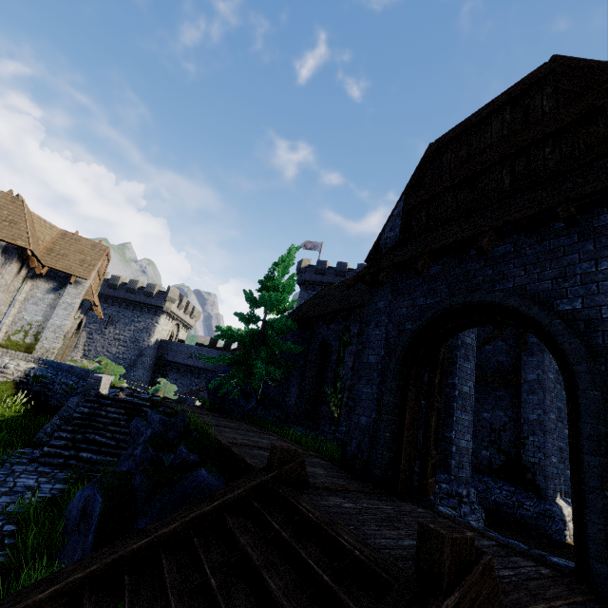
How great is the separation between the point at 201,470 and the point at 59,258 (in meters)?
21.2

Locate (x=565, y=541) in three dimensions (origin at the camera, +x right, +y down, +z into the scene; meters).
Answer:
(8.21, 7.44, 9.54)

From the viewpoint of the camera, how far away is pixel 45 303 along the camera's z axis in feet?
62.5

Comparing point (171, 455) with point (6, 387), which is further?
point (6, 387)

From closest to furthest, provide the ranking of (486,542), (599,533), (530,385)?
(599,533) → (486,542) → (530,385)

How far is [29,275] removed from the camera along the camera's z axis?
61.2 feet

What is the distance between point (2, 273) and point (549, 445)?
85.3 ft

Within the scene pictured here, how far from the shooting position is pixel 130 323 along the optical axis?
39969mm

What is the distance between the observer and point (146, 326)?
39.9 m

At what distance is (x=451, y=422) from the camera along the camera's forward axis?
8523 millimetres

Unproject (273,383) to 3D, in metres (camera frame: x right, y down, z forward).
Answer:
(-1.76, 4.51, 17.28)

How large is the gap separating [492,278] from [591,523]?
3779 mm

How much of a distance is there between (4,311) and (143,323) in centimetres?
2274

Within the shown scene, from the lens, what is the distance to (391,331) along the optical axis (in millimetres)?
7539

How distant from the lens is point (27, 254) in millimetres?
16156

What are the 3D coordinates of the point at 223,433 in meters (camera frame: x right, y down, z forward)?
(-2.29, 3.71, 8.69)

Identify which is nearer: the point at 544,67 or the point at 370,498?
the point at 370,498

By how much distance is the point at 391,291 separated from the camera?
8.02 metres

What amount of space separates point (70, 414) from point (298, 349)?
9.61m

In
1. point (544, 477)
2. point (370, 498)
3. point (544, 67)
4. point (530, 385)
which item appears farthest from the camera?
point (530, 385)

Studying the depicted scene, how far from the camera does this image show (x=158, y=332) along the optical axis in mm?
40062

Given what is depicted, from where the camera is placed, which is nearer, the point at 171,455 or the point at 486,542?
the point at 486,542

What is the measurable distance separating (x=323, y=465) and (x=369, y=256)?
19.5ft
